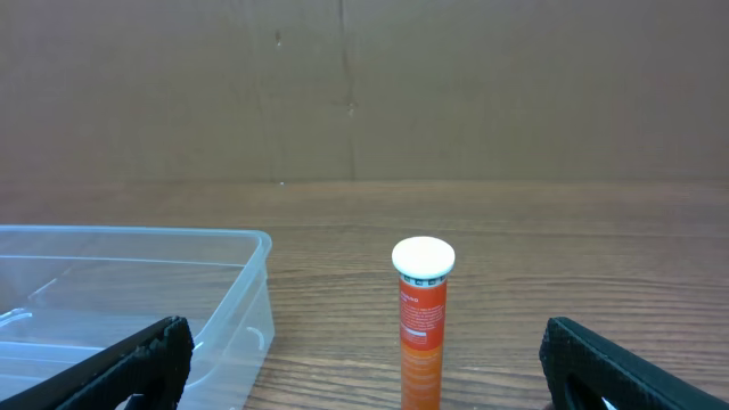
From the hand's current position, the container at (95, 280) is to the left.
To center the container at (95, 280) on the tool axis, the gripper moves 27 centimeters left and 15 centimeters down.
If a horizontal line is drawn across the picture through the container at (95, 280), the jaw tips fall below it.
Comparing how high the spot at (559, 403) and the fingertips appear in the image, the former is lower.
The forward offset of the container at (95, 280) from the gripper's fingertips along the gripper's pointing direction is 23 centimeters.
